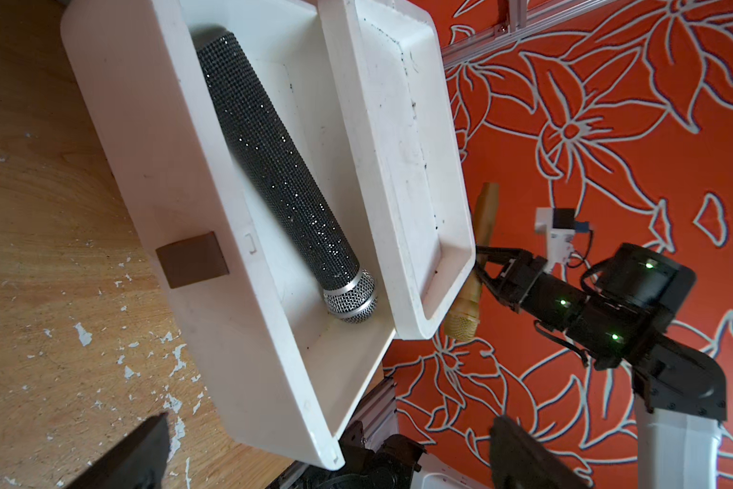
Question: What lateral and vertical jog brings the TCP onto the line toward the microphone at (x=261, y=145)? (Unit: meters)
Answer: left by 0.042 / up by 0.051

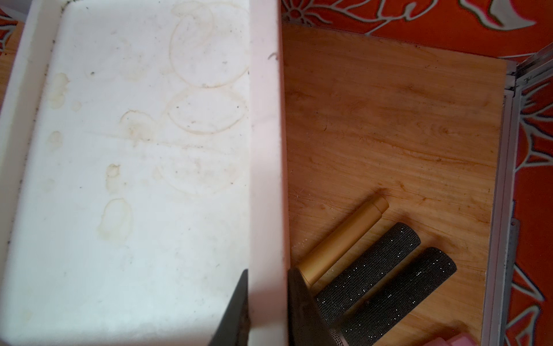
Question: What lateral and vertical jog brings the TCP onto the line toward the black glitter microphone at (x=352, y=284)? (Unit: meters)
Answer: right by 0.124 / down by 0.195

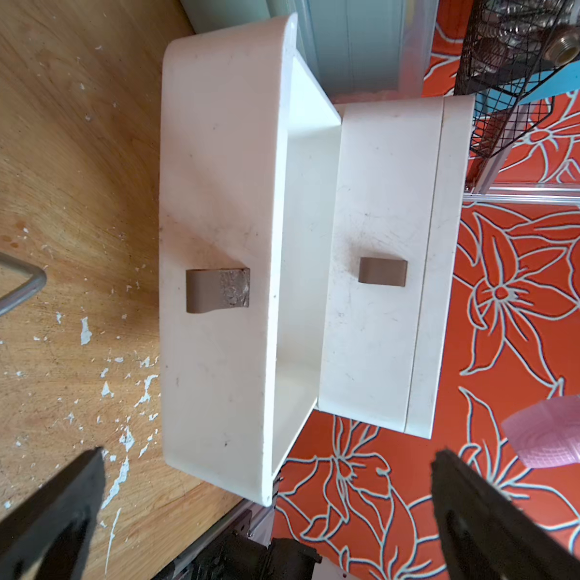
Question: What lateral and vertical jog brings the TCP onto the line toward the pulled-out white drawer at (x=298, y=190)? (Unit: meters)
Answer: right by 0.033 / up by 0.024

